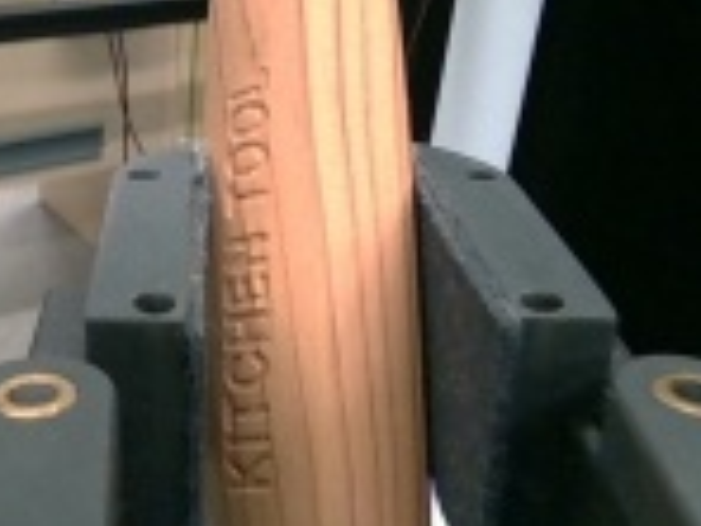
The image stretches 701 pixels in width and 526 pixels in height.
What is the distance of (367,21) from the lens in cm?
9.4

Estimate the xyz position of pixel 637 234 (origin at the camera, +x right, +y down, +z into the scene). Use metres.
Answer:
(0.386, -0.043, 1.493)

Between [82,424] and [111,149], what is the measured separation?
5.716 ft

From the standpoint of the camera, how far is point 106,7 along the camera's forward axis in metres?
1.23

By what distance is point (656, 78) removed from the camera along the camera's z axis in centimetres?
140.7

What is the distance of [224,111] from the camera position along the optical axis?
0.10 metres

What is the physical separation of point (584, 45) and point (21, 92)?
0.86 metres

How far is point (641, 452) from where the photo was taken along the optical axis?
0.07 meters

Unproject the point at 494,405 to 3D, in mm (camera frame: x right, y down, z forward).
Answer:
(10, 10, 81)

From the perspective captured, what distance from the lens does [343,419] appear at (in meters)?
0.09

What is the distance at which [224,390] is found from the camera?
92mm

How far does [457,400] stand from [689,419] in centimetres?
2.1

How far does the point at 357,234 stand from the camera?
3.62 inches

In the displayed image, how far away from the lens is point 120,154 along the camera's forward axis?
1.76 m

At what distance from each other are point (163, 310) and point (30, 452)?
0.02 meters

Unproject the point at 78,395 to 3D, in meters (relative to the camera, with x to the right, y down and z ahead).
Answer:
(-0.018, 0.009, 0.068)
